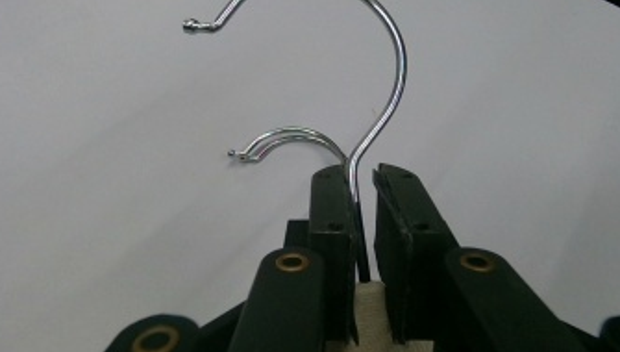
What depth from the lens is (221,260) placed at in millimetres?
157

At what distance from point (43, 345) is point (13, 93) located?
0.399 feet

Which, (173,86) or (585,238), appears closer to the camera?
(585,238)

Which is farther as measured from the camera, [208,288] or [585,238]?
[585,238]

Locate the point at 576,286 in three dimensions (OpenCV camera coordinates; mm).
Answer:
(112, 46, 164)

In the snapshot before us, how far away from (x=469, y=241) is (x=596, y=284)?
55 millimetres

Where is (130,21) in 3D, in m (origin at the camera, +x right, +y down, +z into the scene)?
(-0.100, -0.086, 0.225)

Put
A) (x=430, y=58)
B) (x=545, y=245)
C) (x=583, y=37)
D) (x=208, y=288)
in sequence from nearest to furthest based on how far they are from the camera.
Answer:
1. (x=208, y=288)
2. (x=545, y=245)
3. (x=430, y=58)
4. (x=583, y=37)

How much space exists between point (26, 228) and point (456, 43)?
239 millimetres

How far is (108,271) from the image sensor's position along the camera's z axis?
0.496 ft

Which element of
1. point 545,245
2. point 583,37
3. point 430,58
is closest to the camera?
point 545,245

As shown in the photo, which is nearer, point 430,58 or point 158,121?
point 158,121

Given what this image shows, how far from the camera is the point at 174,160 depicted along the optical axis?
7.07 inches

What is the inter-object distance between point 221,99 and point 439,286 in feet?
0.508

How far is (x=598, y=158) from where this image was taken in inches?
7.96

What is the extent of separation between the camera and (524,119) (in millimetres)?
213

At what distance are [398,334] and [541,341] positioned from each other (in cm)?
3.4

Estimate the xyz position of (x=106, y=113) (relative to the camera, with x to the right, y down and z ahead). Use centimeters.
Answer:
(-9.6, -2.9, 19.0)

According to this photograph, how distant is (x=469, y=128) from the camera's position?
0.675 feet

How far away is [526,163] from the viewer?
196mm

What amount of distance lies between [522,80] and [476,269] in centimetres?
19.9

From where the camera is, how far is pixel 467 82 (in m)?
0.224

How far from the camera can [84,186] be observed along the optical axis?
16.9 cm
